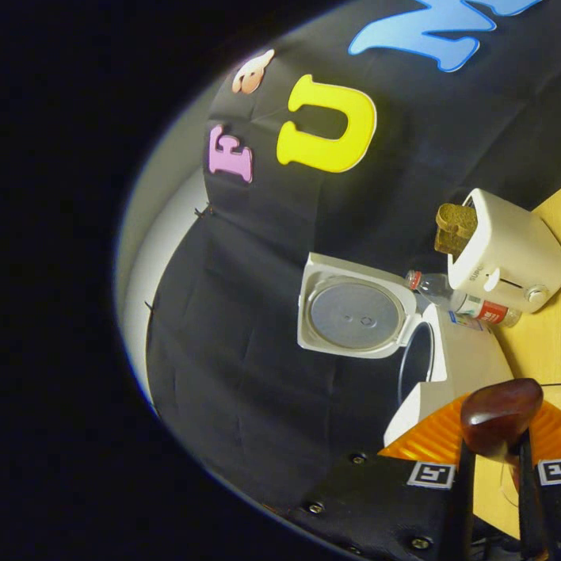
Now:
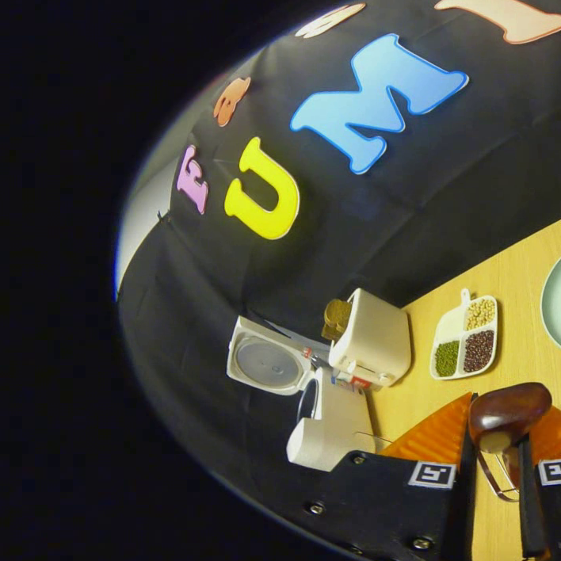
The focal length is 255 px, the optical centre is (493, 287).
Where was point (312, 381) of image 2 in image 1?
[421, 327]
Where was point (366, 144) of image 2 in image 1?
[453, 45]
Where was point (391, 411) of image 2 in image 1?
[549, 345]
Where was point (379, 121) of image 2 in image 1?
[465, 24]
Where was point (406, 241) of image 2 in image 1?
[524, 133]
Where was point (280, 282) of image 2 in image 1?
[358, 225]
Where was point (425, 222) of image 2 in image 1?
[546, 107]
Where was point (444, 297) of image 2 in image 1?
out of view
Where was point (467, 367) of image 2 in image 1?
out of view
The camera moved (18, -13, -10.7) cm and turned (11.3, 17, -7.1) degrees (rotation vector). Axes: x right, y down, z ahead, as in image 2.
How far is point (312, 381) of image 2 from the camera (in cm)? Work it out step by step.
Match in image 1: (421, 327)
Lens distortion: too large to triangulate
Estimated depth: about 48.3 cm
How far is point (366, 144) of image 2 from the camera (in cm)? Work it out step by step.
Match in image 1: (453, 45)
Lens distortion: too large to triangulate
Estimated depth: about 41.4 cm
